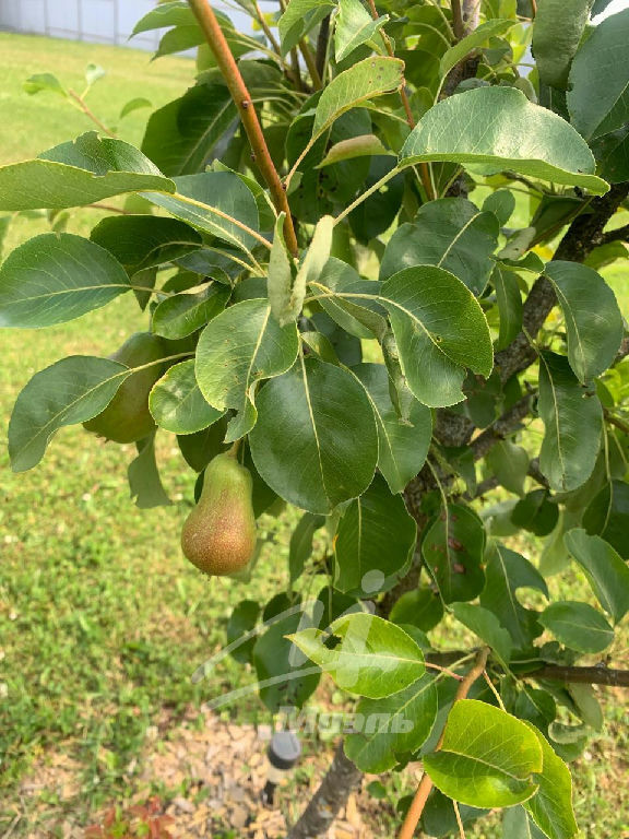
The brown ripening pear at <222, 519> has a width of 39 mm.
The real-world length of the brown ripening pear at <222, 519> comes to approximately 71 mm.
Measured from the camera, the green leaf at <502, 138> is 529 mm away.
